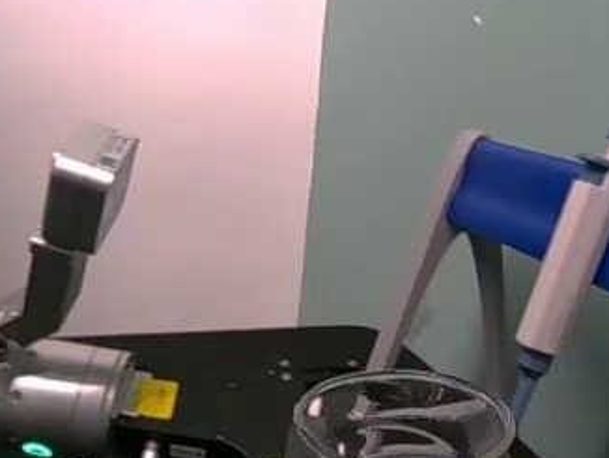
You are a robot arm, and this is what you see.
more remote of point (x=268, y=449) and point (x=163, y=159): point (x=163, y=159)
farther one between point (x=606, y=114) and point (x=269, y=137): point (x=269, y=137)
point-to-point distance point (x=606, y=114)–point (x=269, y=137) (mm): 604
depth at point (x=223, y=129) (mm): 1066
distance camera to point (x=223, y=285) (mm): 1132
